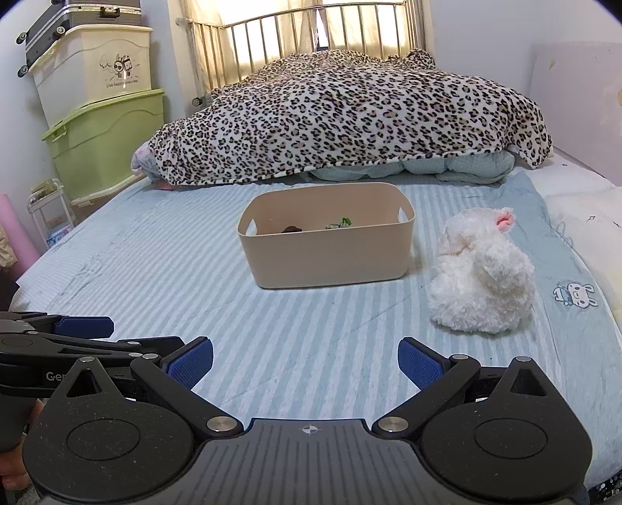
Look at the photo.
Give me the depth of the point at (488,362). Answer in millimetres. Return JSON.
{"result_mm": 320}
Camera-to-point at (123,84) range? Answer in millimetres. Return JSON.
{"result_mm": 1009}
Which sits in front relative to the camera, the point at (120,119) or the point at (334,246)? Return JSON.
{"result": "point at (334,246)"}
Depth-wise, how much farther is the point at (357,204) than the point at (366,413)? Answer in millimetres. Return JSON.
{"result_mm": 300}
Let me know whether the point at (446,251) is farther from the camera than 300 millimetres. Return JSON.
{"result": true}
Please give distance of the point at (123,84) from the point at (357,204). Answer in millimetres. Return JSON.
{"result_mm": 1385}
